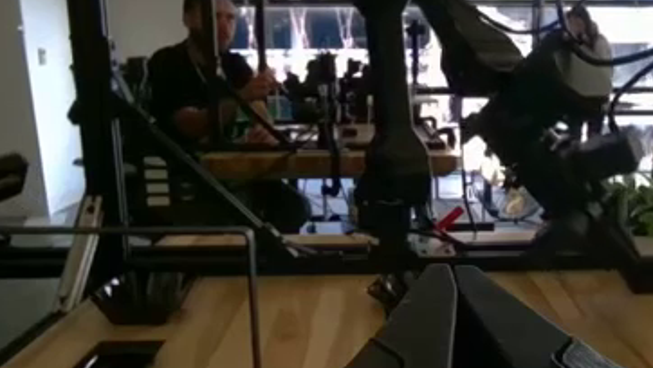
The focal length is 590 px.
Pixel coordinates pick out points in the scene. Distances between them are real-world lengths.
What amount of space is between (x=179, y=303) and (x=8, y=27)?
3505mm

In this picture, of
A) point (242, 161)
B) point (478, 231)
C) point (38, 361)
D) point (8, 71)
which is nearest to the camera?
point (38, 361)

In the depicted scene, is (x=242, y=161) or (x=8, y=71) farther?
(x=8, y=71)

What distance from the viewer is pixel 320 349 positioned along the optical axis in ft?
1.862

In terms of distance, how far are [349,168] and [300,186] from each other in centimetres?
21.8

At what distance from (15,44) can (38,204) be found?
3.071 ft

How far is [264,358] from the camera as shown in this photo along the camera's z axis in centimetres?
55.8

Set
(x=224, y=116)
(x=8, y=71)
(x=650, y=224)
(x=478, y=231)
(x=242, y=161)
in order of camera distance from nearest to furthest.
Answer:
1. (x=650, y=224)
2. (x=478, y=231)
3. (x=242, y=161)
4. (x=224, y=116)
5. (x=8, y=71)

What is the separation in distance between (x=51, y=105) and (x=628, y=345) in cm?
387.8

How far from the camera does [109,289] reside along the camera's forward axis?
70.5 centimetres

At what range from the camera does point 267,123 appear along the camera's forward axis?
6.135 ft

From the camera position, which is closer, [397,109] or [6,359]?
[6,359]

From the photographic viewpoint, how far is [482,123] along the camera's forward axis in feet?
1.792

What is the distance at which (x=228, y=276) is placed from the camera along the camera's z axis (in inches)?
31.06

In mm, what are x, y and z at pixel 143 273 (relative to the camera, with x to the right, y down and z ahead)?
(-232, 116, 792)

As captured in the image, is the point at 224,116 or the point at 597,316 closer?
the point at 597,316

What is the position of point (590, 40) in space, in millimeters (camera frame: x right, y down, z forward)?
(229, -125, 483)

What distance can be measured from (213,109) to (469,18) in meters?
1.416

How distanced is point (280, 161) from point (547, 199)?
4.180 ft

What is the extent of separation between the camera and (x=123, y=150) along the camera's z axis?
0.786 meters

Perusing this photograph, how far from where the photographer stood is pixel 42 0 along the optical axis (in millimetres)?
3788

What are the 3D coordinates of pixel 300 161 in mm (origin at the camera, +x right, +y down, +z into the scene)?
(-69, -64, 1728)

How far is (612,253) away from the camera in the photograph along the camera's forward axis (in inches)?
20.32
